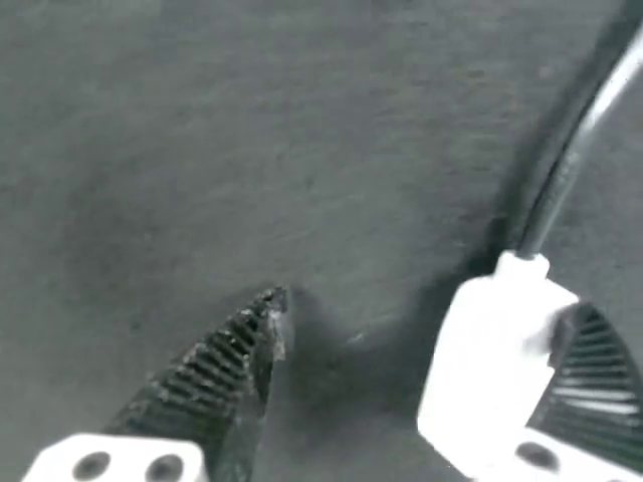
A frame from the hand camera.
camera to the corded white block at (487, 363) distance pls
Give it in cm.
12

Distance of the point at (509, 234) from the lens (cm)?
13

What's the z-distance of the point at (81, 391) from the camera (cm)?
15

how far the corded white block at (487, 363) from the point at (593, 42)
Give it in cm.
8

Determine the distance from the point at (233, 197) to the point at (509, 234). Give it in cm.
8

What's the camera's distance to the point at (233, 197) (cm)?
12

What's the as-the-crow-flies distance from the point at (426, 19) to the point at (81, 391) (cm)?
15

